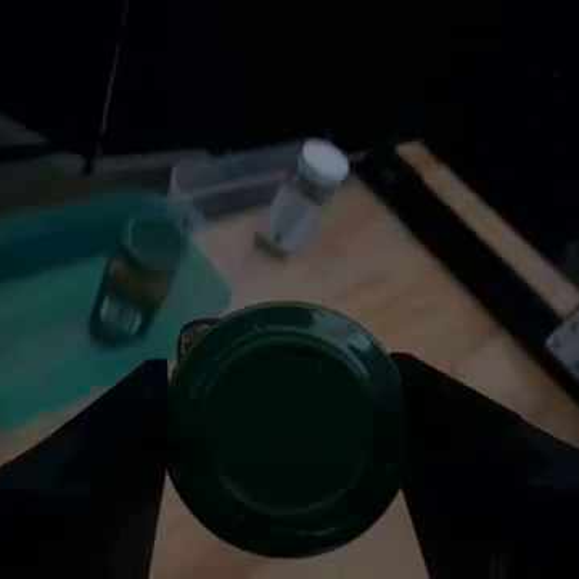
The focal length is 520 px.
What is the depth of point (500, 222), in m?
0.722
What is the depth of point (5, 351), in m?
0.369
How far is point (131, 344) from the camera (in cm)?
39.5
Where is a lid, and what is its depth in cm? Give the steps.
Position in the image: (324, 166)
Opposite edges: (302, 153), (346, 175)
Size in the image = √((346 - 302)² + (175 - 153)²) = 49 px
Real size ≈ 4.4 cm
Depth = focal length × real size / size in the image = 520 × 4.4 / 49 = 46.7 cm
